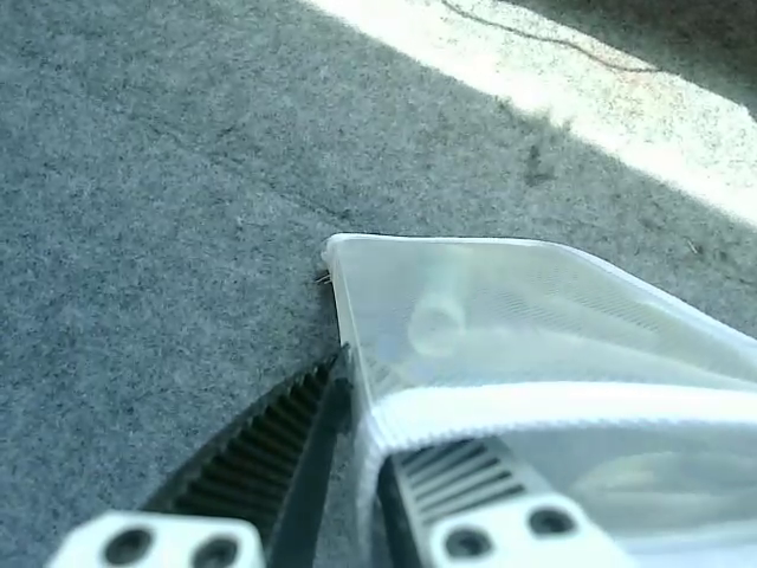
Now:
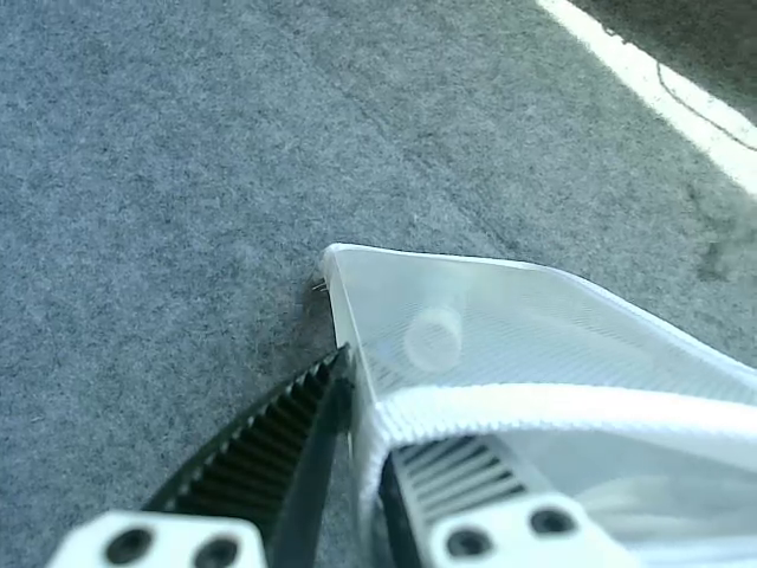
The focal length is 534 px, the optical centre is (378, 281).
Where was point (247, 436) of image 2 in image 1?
on the gripper
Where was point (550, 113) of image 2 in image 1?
[344, 68]
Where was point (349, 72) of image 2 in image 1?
[127, 92]
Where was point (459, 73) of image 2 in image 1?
[241, 57]
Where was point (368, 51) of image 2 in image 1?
[139, 63]
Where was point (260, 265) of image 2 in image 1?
[95, 325]
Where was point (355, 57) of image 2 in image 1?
[127, 74]
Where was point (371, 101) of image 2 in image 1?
[159, 114]
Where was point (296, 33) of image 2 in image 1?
[58, 69]
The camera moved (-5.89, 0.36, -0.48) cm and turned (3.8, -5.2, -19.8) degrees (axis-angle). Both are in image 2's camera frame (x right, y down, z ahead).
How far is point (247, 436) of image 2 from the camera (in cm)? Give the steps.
Match in image 1: it moves with the camera, so can't triangulate
Estimated depth: about 10.0 cm
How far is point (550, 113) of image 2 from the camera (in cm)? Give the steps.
Match in image 1: (344, 68)
Lens distortion: small
Corrected for the turn = (344, 68) rotated by (-3.8, 5.2, 19.8) degrees = (459, 116)
Parallax in x = 459 - 550 = -91 px
Pixels from centre = 459 - 378 = 81 px
Depth = (focal length * move right - pixels from centre * move ahead) / parallax = (534 * (-5.89) - 81 * (-0.48)) / (-91) = (-3145.26 - (-38.88)) / (-91) = -3106.38 / (-91) = 34.1 cm
